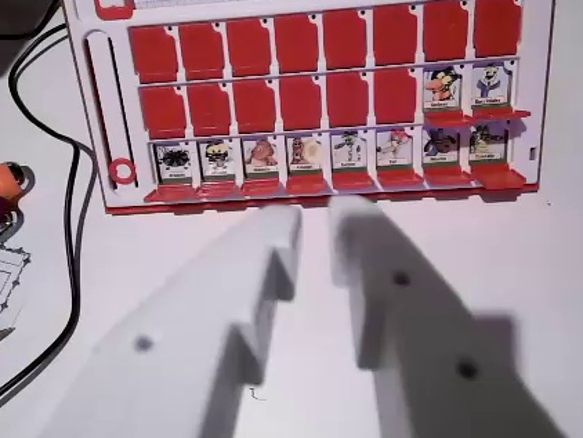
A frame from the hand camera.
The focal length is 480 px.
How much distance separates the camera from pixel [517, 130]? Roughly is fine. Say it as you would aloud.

Three hundred sixteen millimetres.

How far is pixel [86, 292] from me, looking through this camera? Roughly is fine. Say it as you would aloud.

Three hundred thirty-five millimetres.

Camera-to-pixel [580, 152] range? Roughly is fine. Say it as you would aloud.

Three hundred forty-nine millimetres.

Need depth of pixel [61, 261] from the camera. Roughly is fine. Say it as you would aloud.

Three hundred forty-four millimetres.

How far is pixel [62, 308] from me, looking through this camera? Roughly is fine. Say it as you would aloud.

Three hundred thirty-two millimetres.

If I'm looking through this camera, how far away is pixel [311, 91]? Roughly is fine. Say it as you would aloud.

Three hundred eight millimetres.

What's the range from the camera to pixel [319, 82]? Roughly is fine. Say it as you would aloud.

Three hundred five millimetres.

